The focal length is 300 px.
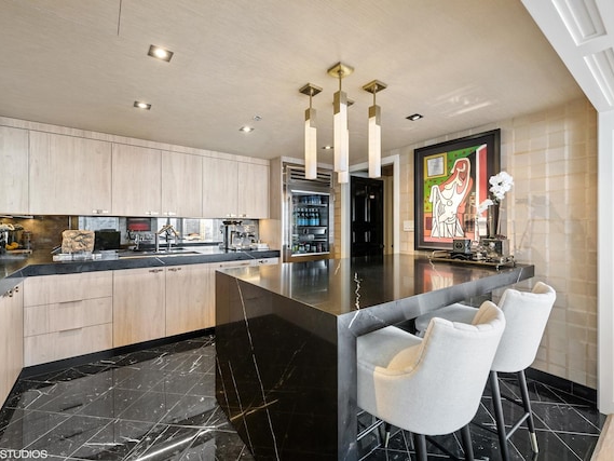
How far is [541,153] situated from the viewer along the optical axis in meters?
2.54

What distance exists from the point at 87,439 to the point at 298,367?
1.55 m

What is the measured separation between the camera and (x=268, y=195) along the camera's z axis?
14.5ft

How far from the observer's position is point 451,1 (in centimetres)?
134

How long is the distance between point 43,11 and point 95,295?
2296 mm

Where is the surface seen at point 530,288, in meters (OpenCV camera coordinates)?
(1.98, 0.52, 2.65)

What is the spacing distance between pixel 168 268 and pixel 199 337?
0.89 metres

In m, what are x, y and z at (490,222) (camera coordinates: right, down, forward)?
(1.73, -0.07, 2.82)

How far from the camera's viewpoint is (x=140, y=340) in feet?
10.0

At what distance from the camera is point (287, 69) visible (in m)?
1.90

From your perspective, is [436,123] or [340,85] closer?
[340,85]

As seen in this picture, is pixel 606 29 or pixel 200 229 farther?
pixel 200 229

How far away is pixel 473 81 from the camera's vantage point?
2066 mm

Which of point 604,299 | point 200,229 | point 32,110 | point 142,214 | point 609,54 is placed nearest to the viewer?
point 609,54

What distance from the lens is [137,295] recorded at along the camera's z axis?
304 centimetres

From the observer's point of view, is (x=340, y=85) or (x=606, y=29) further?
(x=340, y=85)

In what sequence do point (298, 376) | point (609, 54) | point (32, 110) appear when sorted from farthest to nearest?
point (32, 110) → point (609, 54) → point (298, 376)

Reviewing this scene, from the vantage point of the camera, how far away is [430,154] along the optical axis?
11.0 ft

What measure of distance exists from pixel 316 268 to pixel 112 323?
223 cm

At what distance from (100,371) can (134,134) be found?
2.34 m

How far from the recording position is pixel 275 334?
1340 millimetres

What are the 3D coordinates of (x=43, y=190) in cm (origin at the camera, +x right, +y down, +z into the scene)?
(-255, -39, 288)

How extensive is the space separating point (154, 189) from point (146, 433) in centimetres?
252
